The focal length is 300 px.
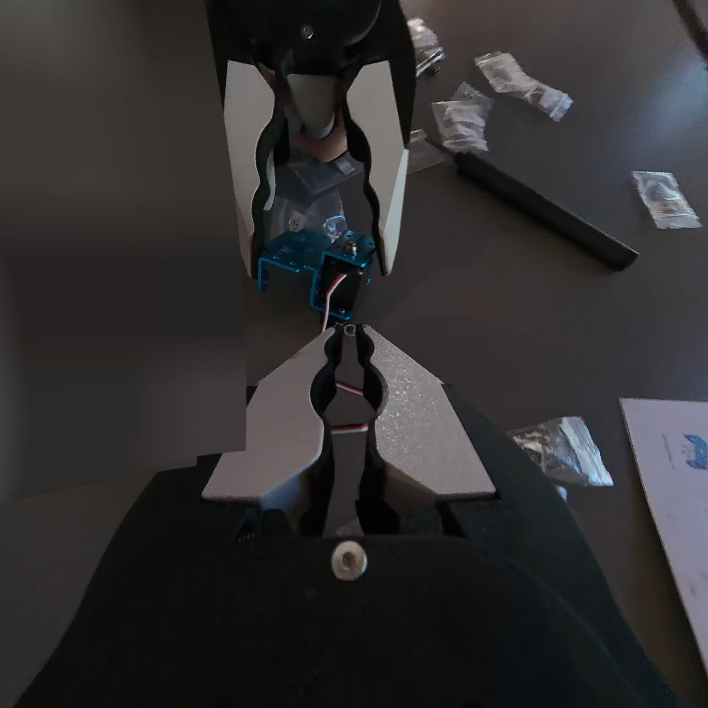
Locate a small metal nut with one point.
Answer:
(349, 329)

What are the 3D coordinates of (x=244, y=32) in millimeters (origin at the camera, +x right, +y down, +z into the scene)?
(-53, -155, 143)

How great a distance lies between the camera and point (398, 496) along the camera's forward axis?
0.230ft

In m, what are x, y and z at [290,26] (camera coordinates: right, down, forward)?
(-0.030, -0.155, 0.140)

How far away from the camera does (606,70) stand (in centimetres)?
31.6

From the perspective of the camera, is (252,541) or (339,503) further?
(339,503)

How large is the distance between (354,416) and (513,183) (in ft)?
0.737

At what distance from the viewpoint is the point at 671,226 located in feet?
0.824

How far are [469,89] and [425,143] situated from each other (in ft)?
0.262

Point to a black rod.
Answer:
(544, 214)

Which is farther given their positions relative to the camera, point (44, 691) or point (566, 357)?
point (566, 357)

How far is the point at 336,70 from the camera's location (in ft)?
0.506

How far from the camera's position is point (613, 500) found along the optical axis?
181 millimetres

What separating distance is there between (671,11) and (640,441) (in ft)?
1.767

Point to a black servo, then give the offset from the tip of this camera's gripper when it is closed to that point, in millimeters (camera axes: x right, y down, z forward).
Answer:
(341, 283), offset (-6, -26, 14)

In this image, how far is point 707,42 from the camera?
1.130ft

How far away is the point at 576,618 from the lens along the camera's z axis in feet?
0.144

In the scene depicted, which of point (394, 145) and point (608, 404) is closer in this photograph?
point (394, 145)

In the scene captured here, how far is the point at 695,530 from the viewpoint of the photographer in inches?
6.88

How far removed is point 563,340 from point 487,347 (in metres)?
0.057
